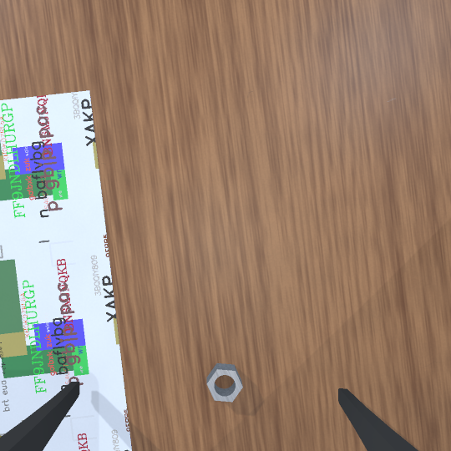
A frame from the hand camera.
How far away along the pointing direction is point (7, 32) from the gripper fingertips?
About 0.5 cm, forward only.

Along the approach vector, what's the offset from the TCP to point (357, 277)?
Still 0.6 cm.

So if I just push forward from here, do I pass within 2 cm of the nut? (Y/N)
Y.

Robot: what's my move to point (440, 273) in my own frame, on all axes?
Go 9.8 cm to the right, 4.8 cm up and 0.6 cm forward.

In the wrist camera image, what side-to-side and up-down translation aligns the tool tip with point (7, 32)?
Move 8.4 cm to the left and 14.9 cm up.

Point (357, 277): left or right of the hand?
Point (357, 277)? right.

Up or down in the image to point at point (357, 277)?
Go up.

